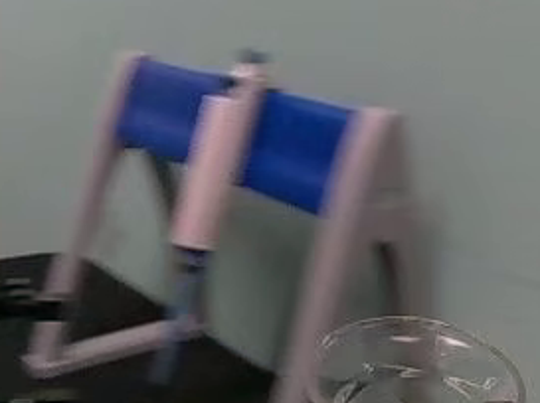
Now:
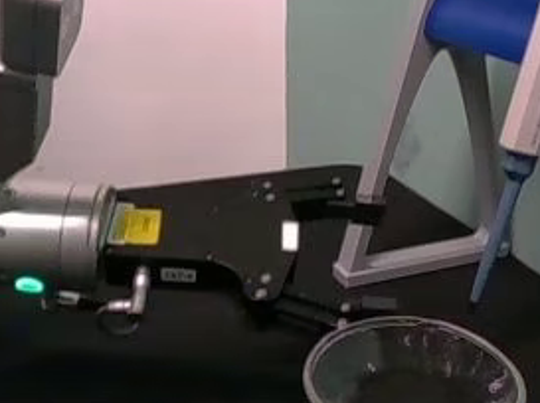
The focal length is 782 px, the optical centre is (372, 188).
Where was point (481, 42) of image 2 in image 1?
[164, 147]
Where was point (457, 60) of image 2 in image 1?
[154, 159]
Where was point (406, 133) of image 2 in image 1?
[107, 225]
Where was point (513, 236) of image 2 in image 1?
[207, 318]
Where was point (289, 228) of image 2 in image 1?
out of view
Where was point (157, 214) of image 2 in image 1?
out of view
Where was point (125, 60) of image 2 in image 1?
out of view
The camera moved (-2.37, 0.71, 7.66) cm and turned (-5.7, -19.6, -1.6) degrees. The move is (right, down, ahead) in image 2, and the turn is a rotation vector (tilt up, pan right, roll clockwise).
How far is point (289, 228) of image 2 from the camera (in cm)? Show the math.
Same point in image 1: out of view, so can't triangulate
Depth by eye ≈ 40.8 cm
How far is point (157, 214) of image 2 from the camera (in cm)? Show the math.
Same point in image 1: out of view, so can't triangulate
Depth by eye ≈ 40.6 cm
